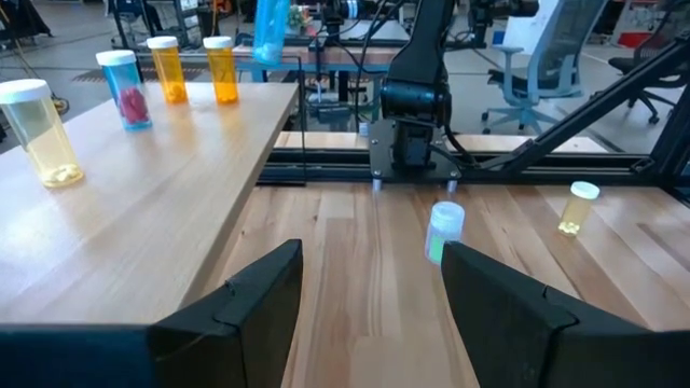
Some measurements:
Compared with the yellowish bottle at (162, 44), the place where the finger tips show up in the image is lower.
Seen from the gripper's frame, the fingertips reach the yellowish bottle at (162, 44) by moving 18 centimetres to the left, 8 centimetres up and 26 centimetres forward.
